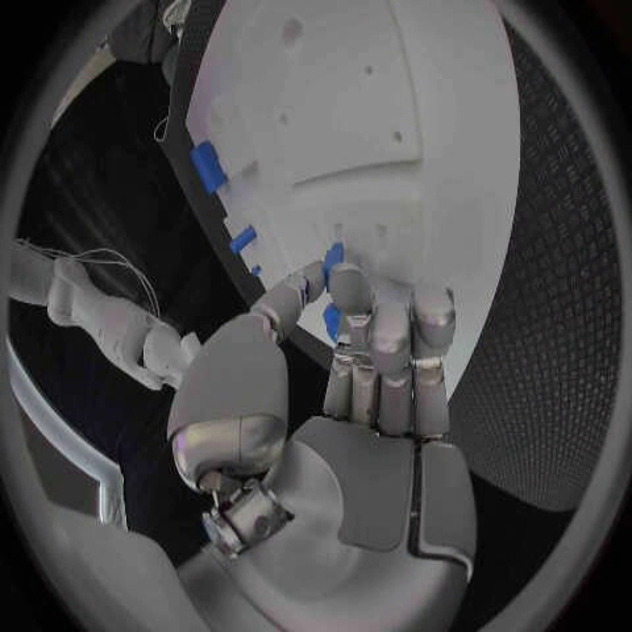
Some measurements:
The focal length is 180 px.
- additional distance the point at x=215, y=165 beyond the point at x=298, y=158 (centimetres): 7.2
- farther target (the point at x=387, y=149, the point at x=210, y=186): point at x=210, y=186
- camera-to-point at x=454, y=368 distance (centimetres): 13.8
- the point at x=292, y=211 range from camera (centimetres): 16.6
- viewer distance to the point at x=393, y=229 (centimetres): 10.3
